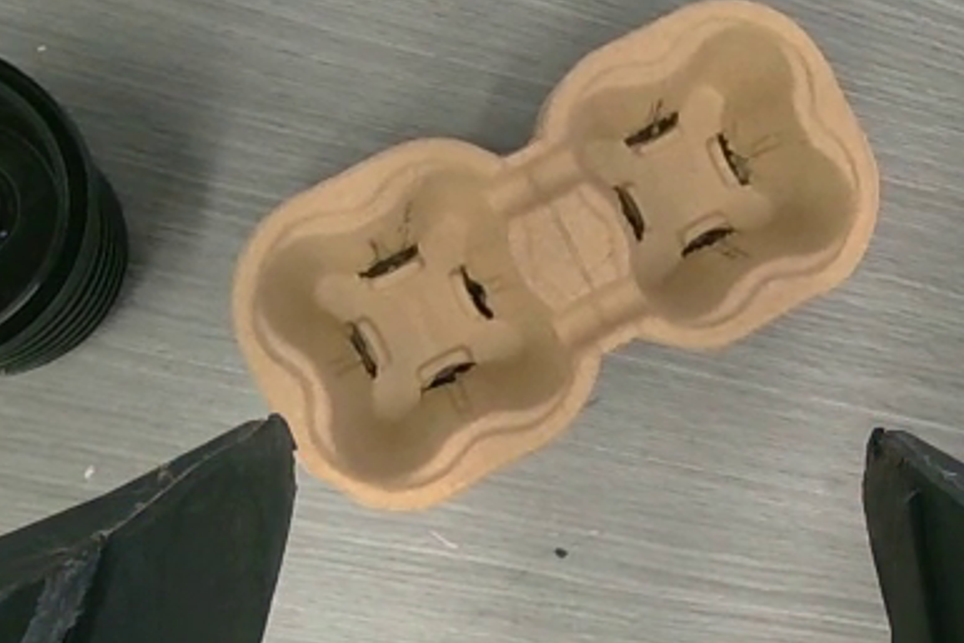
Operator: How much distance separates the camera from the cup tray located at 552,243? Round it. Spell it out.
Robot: twelve inches
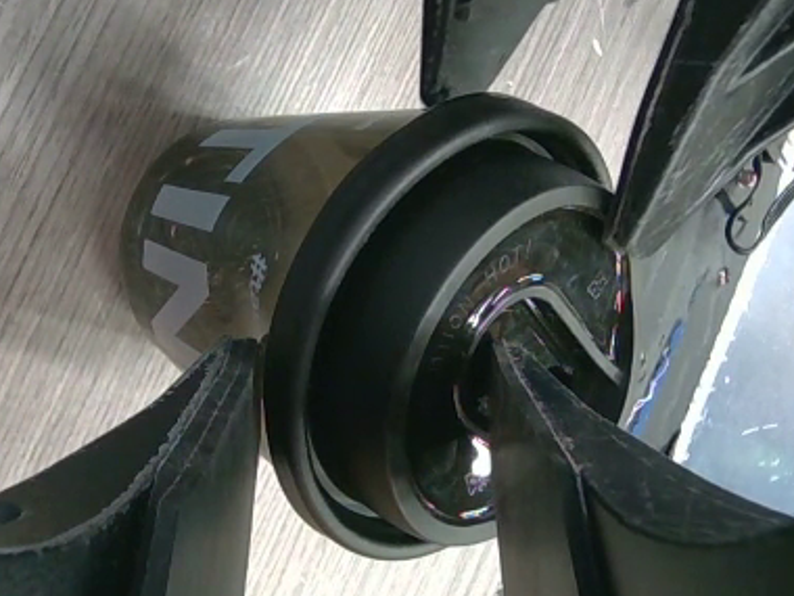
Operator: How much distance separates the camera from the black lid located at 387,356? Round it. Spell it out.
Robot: five inches
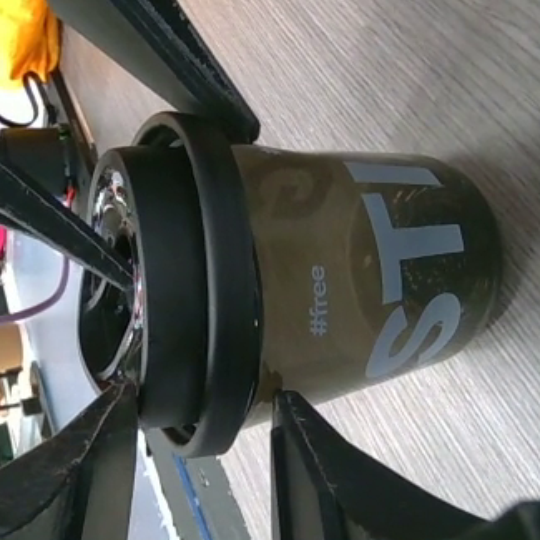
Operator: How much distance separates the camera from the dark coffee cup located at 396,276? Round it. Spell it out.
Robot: six inches
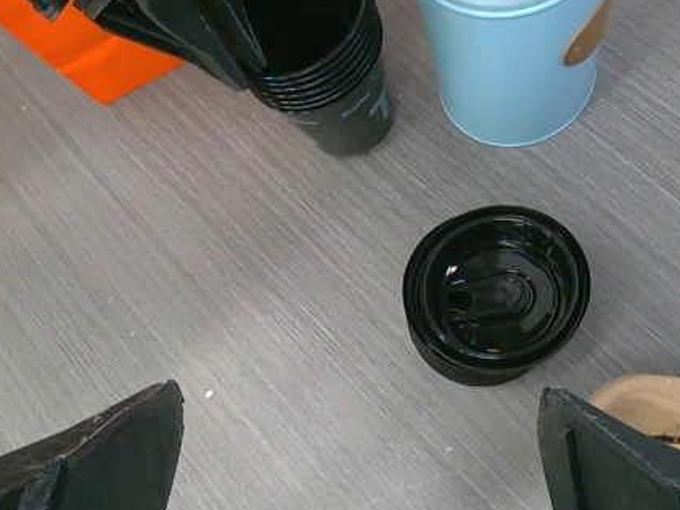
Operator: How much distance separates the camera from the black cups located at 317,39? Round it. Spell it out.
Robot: fifteen inches
